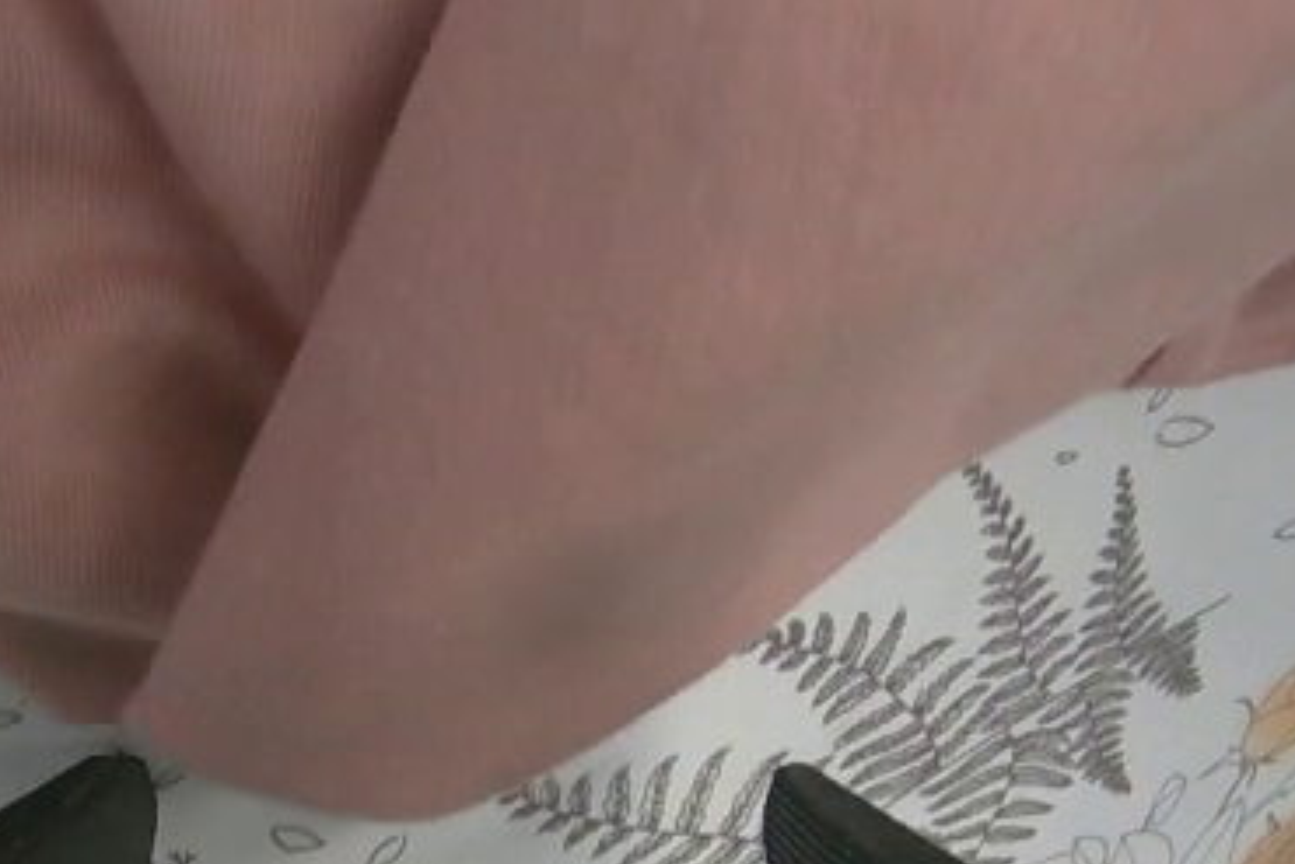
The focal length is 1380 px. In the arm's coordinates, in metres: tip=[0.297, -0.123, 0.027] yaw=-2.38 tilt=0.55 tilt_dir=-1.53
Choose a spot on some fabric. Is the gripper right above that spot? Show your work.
Fabric: pixel (663, 260)
Going straight down, the gripper lands at: (401, 725)
Offset right in the image ≈ -0.005 m (measured parallel to the ground, though from here the point appears right of the landing spot)
Offset up in the image ≈ 0.067 m
Image right, in the arm's axes = (cos(yaw), sin(yaw)) = (cos(-2.38), sin(-2.38)) = (-0.724, -0.690)
Image up, in the arm's axes = (-sin(yaw), cos(yaw)) = (0.690, -0.724)
Move = offset right × image right + offset up × image up = -0.005 × (-0.724, -0.690) + 0.067 × (0.690, -0.724) = (0.050, -0.045) m
New position = tip + move = (0.297, -0.123) + (0.050, -0.045) = (0.347, -0.168) m
Distance to move = √(0.050² + (-0.045)²) = 0.067 m
Lined up (within 0.02 m)? 0.067 ≥ 0.02, so no
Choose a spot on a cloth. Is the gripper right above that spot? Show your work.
Cloth: pixel (1268, 620)
Going straight down, the gripper lands at: (401, 725)
Offset right in the image ≈ 0.143 m
Offset up in the image ≈ -0.012 m (measured parallel to the ground, though from here the point appears above the landing spot)
Image right, in the arm's axes = (cos(yaw), sin(yaw)) = (cos(-2.38), sin(-2.38)) = (-0.724, -0.690)
Image up, in the arm's axes = (-sin(yaw), cos(yaw)) = (0.690, -0.724)
Move = offset right × image right + offset up × image up = 0.143 × (-0.724, -0.690) + (-0.012) × (0.690, -0.724) = (-0.112, -0.090) m
New position = tip + move = (0.297, -0.123) + (-0.112, -0.090) = (0.185, -0.213) m
Distance to move = √((-0.112)² + (-0.090)²) = 0.144 m
Lined up (within 0.02 m)? 0.144 ≥ 0.02, so no
